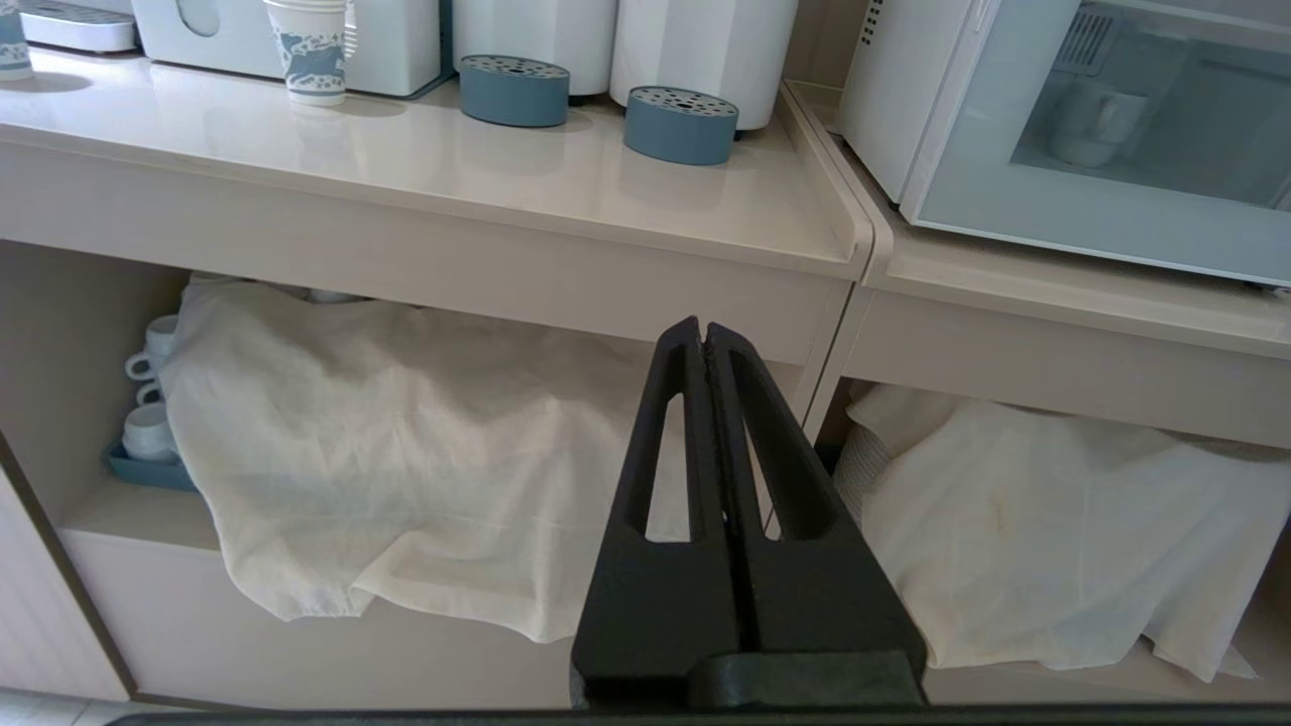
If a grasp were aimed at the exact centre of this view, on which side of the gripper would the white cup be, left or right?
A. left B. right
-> A. left
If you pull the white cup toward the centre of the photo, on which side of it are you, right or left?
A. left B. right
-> B. right
